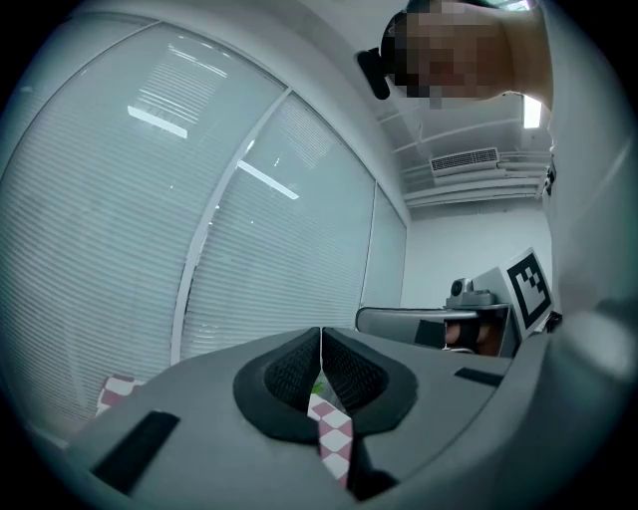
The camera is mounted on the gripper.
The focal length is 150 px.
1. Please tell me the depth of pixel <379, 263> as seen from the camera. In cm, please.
135.8 centimeters.
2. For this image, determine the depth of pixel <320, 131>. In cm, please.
88.0 centimeters.
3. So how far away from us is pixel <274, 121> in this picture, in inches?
25.2 inches.
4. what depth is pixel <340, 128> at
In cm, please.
101.1 centimeters.
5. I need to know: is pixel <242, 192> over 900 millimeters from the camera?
No.
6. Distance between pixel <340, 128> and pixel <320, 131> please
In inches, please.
10.6 inches.
